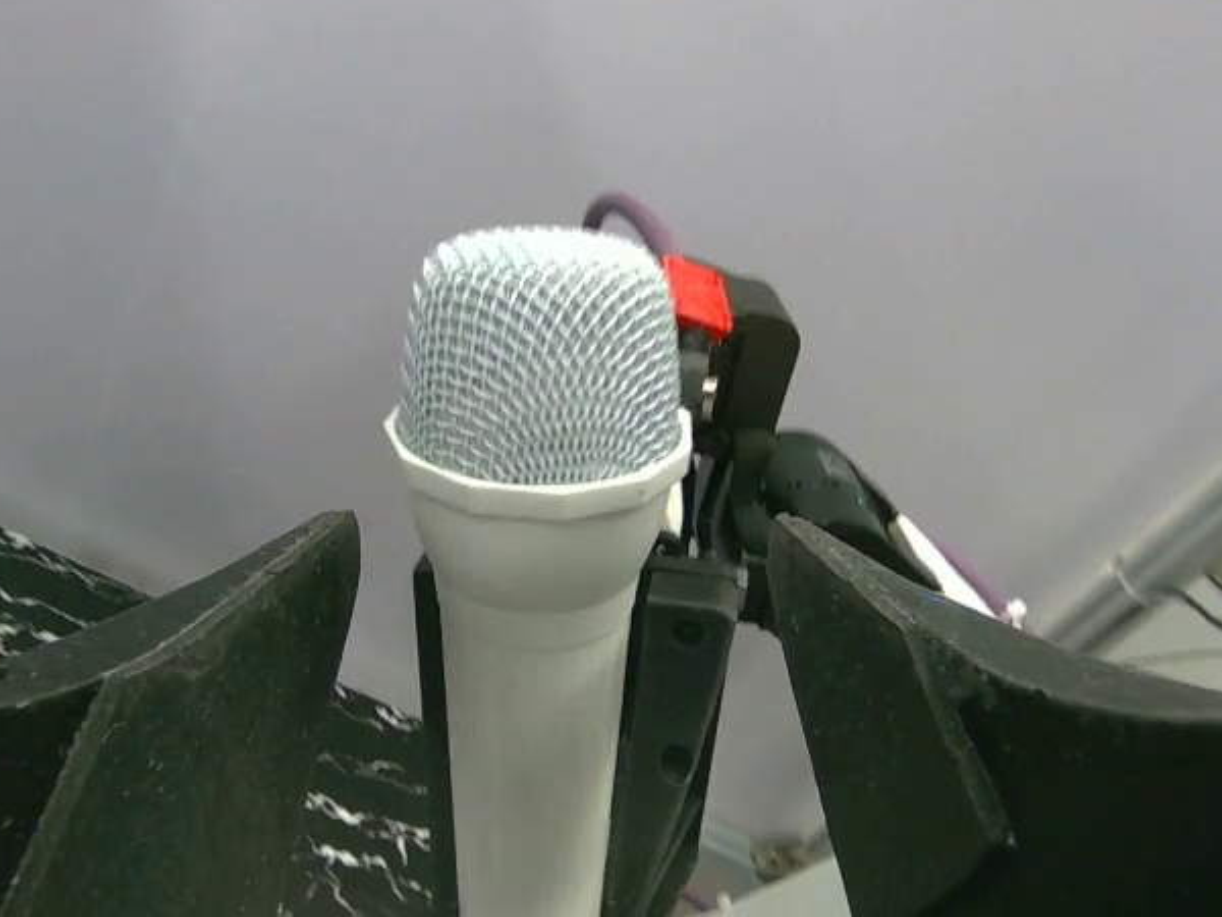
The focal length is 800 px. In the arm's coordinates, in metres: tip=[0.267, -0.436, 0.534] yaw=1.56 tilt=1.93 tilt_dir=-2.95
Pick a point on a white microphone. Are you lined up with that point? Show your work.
White microphone: pixel (538, 428)
Spot straight below the gripper: (561, 532)
Error right in the image ~ -0.018 m
Error up in the image ~ -0.019 m (measured in the arm's xy plane; from this camera angle, the point appears above the landing spot)
Image right, in the arm's axes = (cos(yaw), sin(yaw)) = (cos(1.56), sin(1.56)) = (0.011, 1.000)
Image up, in the arm's axes = (-sin(yaw), cos(yaw)) = (-1.000, 0.011)
Move = error right * image right + error up * image up = -0.018 * (0.011, 1.000) + (-0.019) * (-1.000, 0.011) = (0.019, -0.018) m
New position = tip + move = (0.267, -0.436) + (0.019, -0.018) = (0.286, -0.454) m
Distance to move = sqrt(0.019**2 + (-0.018)**2) = 0.026 m
Lined up (within 0.02 m)? 0.026 >= 0.02, so no
